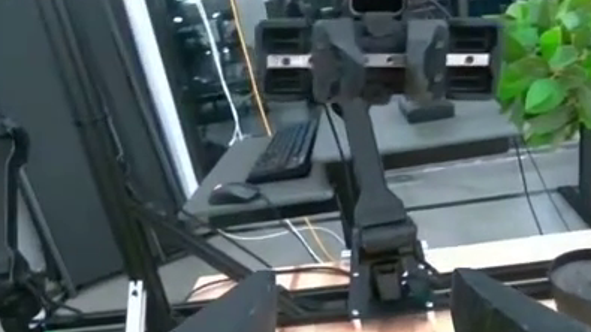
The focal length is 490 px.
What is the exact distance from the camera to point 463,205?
2.94 m

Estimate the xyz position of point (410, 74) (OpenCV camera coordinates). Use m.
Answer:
(0.082, -0.064, 0.342)

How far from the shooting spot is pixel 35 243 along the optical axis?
293.1 cm

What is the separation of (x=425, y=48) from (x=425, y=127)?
2.592 feet

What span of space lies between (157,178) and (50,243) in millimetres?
791

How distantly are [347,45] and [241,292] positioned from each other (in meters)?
0.30

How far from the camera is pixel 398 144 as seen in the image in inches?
40.08

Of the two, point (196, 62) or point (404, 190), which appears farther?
point (196, 62)

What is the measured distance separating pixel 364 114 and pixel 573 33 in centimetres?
35.6

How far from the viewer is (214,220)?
1.06 m

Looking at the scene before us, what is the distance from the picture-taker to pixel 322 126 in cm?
128.4

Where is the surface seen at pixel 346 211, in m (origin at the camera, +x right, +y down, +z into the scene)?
(0.109, 0.097, 1.012)

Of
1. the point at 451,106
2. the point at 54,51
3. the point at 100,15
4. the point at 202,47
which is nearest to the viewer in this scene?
the point at 54,51

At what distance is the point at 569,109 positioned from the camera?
0.42 metres

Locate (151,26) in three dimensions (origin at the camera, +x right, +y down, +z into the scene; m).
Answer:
(-1.020, -0.992, 3.597)

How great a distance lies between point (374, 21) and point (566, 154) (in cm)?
345.0

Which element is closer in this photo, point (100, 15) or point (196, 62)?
point (100, 15)

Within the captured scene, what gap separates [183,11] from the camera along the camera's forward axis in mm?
3632

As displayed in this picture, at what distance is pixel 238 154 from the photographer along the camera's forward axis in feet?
4.72

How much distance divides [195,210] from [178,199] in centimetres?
249.0

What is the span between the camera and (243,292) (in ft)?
0.29

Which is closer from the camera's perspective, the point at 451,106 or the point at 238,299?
the point at 238,299

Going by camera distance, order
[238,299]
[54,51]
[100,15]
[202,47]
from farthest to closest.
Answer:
1. [202,47]
2. [100,15]
3. [54,51]
4. [238,299]
